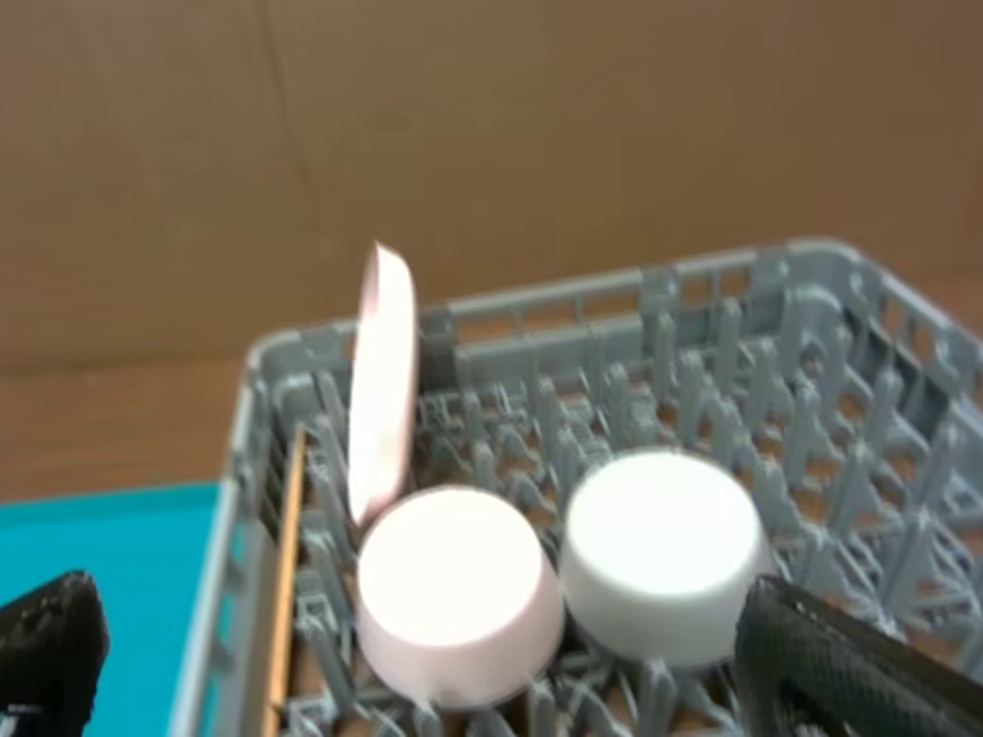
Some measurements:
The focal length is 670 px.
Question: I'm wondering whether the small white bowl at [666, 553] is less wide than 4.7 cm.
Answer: nope

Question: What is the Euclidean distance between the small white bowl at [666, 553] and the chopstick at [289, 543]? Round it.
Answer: 25 cm

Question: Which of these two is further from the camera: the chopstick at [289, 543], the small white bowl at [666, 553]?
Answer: the chopstick

